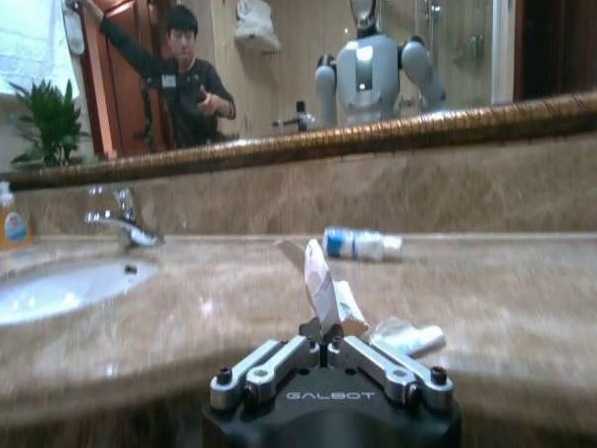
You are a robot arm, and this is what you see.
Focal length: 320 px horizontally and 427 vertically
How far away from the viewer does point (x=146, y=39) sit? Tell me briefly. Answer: I'd estimate 7.8 ft.
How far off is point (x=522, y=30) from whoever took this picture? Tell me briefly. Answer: I'd say 4.6 ft.
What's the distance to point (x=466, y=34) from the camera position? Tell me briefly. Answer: I'd estimate 8.4 ft.
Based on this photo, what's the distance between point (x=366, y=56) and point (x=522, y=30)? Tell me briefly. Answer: approx 2.3 ft
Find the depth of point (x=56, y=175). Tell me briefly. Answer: It's about 3.5 ft away.
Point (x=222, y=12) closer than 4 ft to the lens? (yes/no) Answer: no
